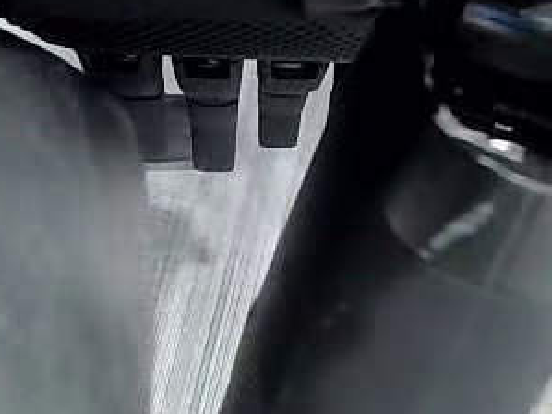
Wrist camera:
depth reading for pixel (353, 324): 7.2 cm
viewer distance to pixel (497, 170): 5.5 cm
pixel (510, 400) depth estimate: 7.7 cm
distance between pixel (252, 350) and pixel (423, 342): 3.1 cm
